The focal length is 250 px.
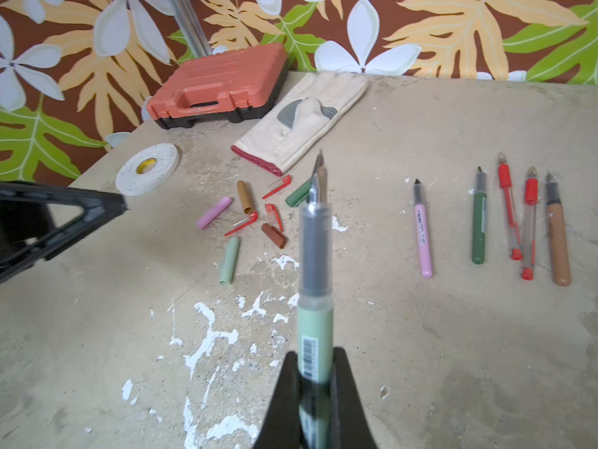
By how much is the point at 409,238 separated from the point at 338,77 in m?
0.344

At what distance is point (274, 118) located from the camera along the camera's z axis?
45.9 cm

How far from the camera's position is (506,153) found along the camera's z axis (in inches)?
11.94

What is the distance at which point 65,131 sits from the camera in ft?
1.787

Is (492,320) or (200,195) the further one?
(200,195)

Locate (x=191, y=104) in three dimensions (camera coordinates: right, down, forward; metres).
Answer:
(-0.221, -0.230, 0.526)

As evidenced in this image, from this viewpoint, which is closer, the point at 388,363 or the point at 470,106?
the point at 388,363

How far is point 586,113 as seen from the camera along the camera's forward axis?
30.7 centimetres

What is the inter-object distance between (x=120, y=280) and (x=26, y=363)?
0.419 feet

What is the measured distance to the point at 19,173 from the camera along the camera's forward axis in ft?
1.661

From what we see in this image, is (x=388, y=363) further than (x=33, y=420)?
No

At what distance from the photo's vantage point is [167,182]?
0.452m

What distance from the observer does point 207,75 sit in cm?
52.7

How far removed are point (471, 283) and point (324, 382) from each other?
0.717ft

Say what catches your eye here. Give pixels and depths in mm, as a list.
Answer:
- pale green pen (314, 323): 77 mm

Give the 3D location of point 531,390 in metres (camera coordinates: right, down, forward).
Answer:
(0.174, 0.115, 0.182)

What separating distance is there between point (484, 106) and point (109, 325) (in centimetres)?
57.4

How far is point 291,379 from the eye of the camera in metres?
0.079
